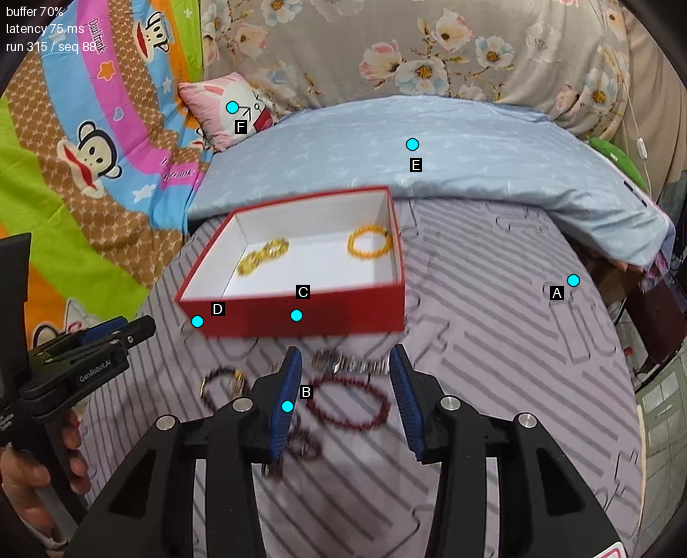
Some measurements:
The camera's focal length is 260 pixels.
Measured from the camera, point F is 76.5 cm away.
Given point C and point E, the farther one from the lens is point E.
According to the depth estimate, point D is 25.5 cm from the camera.
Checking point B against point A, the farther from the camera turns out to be point A.
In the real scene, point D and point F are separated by 91.7 cm, point to point.
